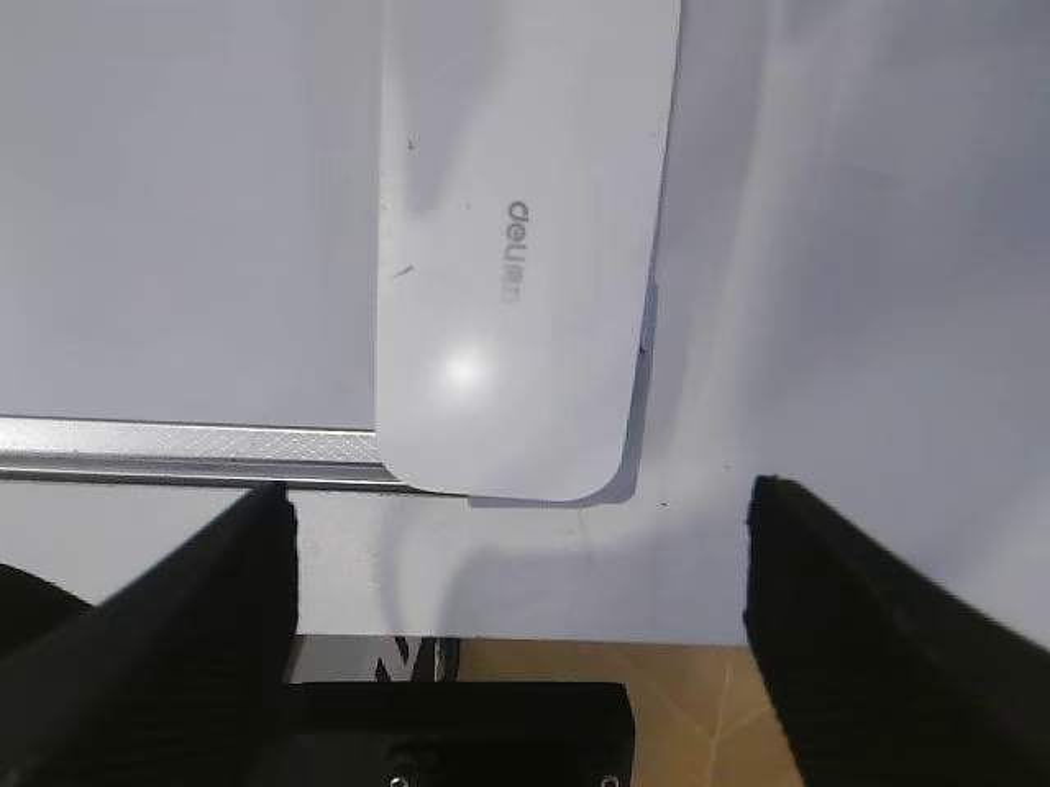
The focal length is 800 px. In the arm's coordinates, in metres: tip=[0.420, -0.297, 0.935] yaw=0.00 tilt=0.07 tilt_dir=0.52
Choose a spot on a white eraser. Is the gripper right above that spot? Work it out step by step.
White eraser: pixel (517, 246)
Where the gripper would land: (496, 351)
Gap right in the picture ≈ 0.005 m
Gap up in the picture ≈ 0.025 m
Picture right, in the arm's axes = (cos(yaw), sin(yaw)) = (cos(0.00), sin(0.00)) = (1.000, 0.000)
Picture up, in the arm's axes = (-sin(yaw), cos(yaw)) = (0.000, 1.000)
Move = gap right * picture right + gap up * picture up = 0.005 * (1.000, 0.000) + 0.025 * (0.000, 1.000) = (0.005, 0.025) m
Target = tip + move = (0.420, -0.297) + (0.005, 0.025) = (0.425, -0.272) m
Length of the move = sqrt(0.005^2 + 0.025^2) = 0.025 m
Lined up (within 0.02 m)? 0.025 >= 0.02, so no
